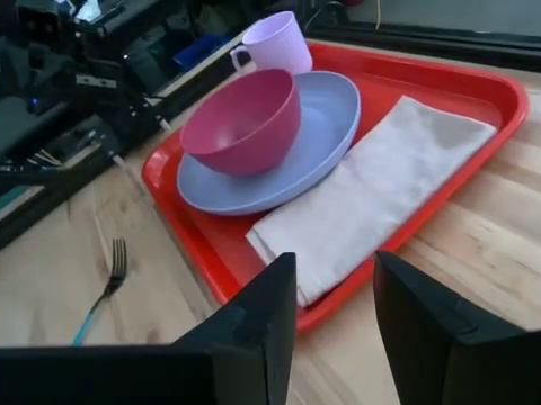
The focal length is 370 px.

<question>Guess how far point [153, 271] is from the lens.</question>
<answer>442 millimetres.</answer>
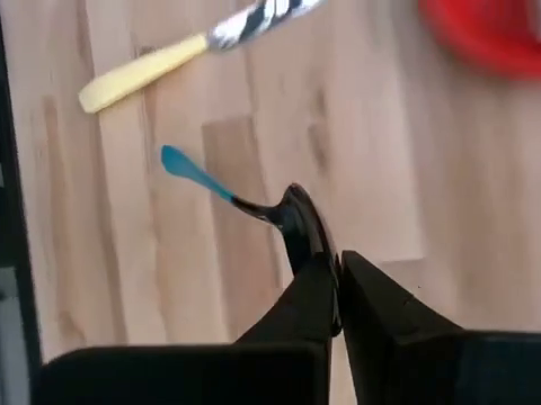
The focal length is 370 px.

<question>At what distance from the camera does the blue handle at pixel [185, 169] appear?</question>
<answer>260 millimetres.</answer>
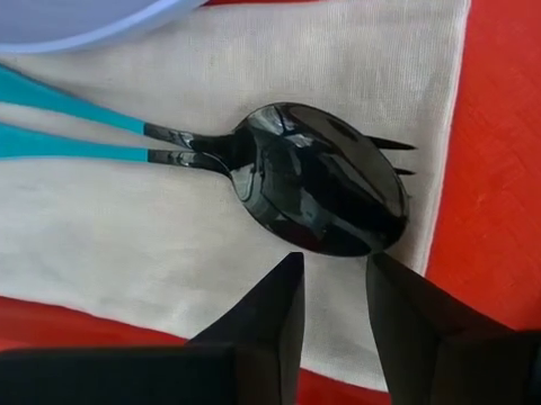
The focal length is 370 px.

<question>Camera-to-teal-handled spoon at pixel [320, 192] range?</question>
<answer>109 millimetres.</answer>
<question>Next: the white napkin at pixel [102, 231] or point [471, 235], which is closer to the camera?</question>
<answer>Point [471, 235].</answer>
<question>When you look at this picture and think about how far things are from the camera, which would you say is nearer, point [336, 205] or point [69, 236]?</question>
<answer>Point [336, 205].</answer>
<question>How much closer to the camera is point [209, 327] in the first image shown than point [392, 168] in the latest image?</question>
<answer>43 millimetres.</answer>
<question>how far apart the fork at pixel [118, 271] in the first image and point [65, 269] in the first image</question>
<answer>125 millimetres.</answer>
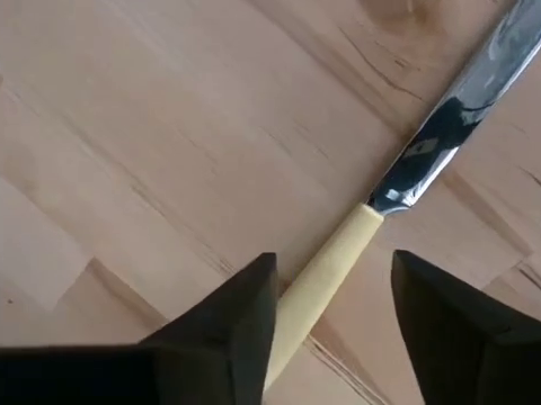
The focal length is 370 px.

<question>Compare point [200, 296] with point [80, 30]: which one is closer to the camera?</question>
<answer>Point [80, 30].</answer>
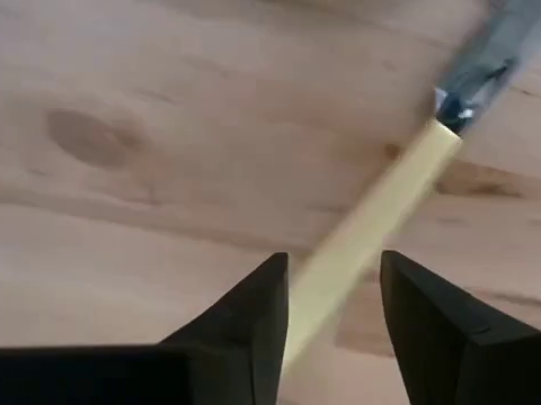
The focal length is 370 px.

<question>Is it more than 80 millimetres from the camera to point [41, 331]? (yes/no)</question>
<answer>Yes.</answer>
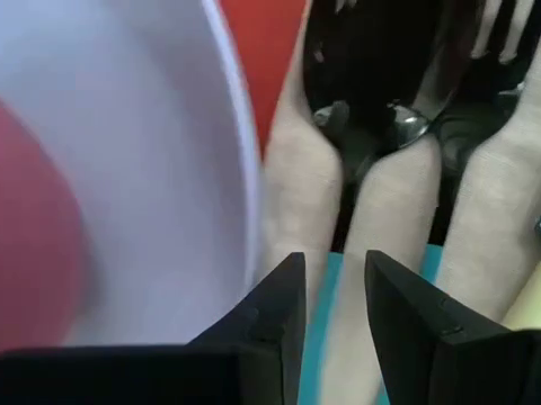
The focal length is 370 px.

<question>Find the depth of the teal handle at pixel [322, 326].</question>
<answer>126 millimetres.</answer>
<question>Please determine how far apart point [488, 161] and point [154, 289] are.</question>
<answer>131 millimetres.</answer>
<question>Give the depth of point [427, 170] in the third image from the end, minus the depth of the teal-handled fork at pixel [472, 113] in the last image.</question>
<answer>26 millimetres.</answer>
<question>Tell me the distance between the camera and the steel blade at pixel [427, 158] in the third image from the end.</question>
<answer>120 millimetres.</answer>
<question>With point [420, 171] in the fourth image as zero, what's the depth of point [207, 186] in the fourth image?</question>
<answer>23 millimetres.</answer>
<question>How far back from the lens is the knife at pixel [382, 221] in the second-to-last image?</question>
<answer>129 millimetres.</answer>
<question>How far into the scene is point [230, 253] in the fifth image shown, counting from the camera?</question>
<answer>141 millimetres.</answer>
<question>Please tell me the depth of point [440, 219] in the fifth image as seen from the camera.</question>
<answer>126 millimetres.</answer>
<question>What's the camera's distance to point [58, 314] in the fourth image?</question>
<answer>183 millimetres.</answer>
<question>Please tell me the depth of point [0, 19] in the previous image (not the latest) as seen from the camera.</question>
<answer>117 millimetres.</answer>
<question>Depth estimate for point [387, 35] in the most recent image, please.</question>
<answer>100 millimetres.</answer>
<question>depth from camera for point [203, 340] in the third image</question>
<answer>61 millimetres.</answer>
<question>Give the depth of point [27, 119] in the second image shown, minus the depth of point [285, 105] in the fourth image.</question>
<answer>193 millimetres.</answer>
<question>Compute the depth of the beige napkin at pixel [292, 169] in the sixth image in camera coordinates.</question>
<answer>116 millimetres.</answer>
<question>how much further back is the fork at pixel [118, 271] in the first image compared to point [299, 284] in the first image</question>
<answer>163 millimetres.</answer>
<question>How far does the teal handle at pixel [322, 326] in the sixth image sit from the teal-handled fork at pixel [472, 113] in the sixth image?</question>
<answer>83 millimetres.</answer>
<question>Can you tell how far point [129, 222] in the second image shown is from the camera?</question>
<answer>283 millimetres.</answer>
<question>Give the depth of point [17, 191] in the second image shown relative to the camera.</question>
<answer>330 millimetres.</answer>
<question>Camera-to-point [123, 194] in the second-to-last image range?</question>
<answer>136 millimetres.</answer>
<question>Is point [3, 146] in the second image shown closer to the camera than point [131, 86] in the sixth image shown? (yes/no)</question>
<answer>No.</answer>
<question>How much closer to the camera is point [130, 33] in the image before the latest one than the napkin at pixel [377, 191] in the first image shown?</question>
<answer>228 millimetres.</answer>
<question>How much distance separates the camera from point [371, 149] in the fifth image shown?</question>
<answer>120 millimetres.</answer>
